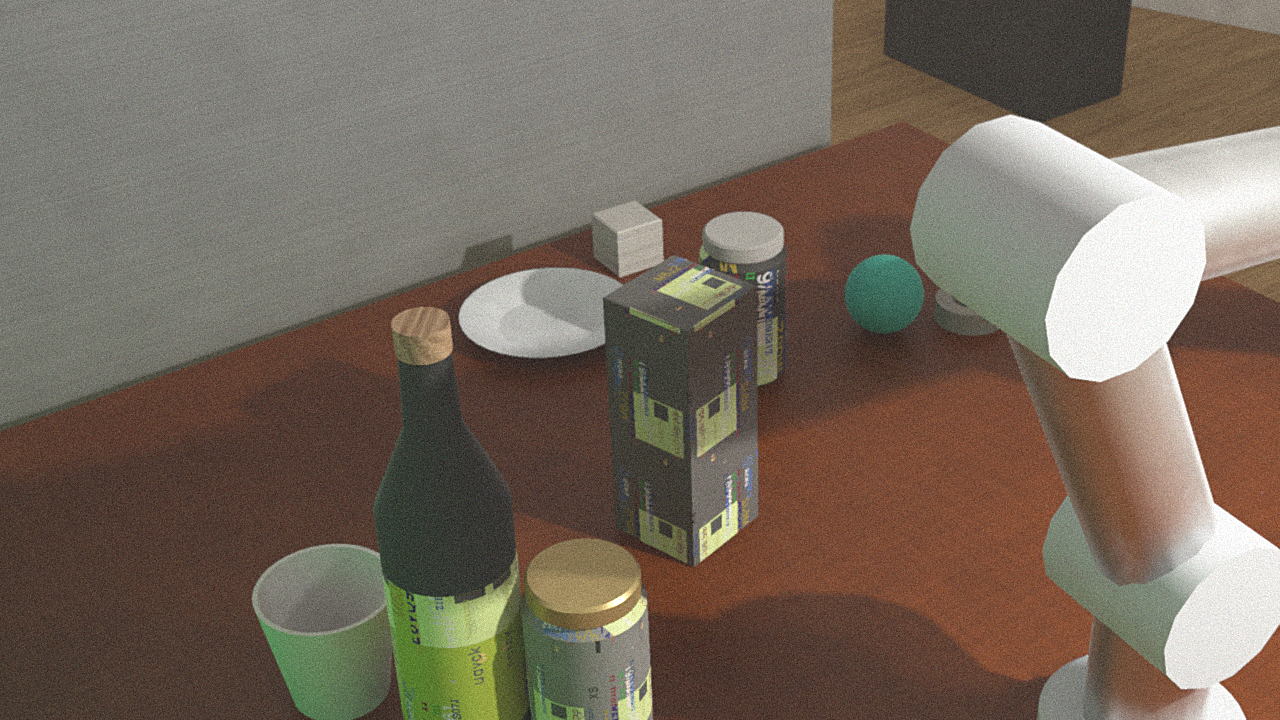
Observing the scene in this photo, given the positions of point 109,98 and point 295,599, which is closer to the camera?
point 295,599

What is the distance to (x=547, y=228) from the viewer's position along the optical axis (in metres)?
1.767

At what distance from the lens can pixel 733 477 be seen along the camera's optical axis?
47.18 inches

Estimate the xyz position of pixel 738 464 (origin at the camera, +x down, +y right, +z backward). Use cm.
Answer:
(7.2, 6.8, -119.8)

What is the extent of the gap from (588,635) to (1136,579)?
29.3 centimetres

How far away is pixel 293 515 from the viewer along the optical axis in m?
1.265

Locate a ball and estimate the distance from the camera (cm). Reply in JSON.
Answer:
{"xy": [884, 294], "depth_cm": 140.7}

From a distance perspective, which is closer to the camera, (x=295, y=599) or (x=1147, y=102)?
(x=295, y=599)

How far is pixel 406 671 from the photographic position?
3.246 ft

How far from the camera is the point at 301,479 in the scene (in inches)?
51.30

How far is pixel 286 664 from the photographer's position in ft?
3.466

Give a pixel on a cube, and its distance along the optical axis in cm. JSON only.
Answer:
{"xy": [627, 238], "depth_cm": 152.9}

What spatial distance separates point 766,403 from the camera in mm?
1366

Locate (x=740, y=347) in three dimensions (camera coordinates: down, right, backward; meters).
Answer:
(-0.008, 0.066, -1.151)

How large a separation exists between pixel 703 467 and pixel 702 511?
3.5cm

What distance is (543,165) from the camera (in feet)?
5.676

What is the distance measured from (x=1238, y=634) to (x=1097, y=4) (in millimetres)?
2817

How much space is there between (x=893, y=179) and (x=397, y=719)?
82.8 cm
